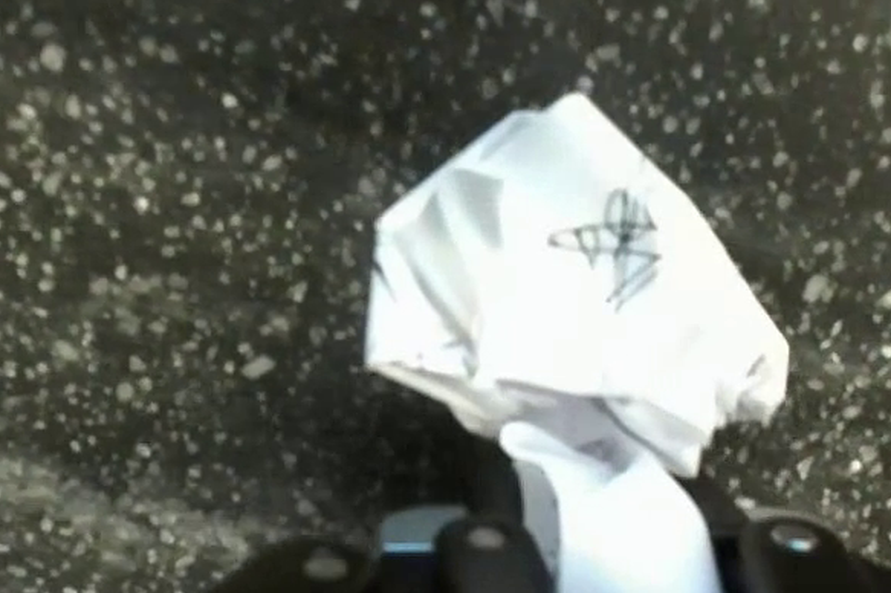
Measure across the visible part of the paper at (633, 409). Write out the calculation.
Physical size ≈ 4.1 cm
Endpoints: (524, 493), (763, 311)
Apparent size = √((763 - 524)² + (493 - 311)²) = 300 px
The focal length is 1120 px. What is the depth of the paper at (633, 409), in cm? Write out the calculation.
Depth = focal length · physical size / apparent size = 1120 · 4.1 / 300 = 15.3 cm
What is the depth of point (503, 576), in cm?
11.6
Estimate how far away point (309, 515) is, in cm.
18.9
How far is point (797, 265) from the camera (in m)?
0.17
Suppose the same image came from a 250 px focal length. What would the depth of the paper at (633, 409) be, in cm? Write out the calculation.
Depth = focal length · physical size / apparent size = 250 · 4.1 / 300 = 3.4 cm
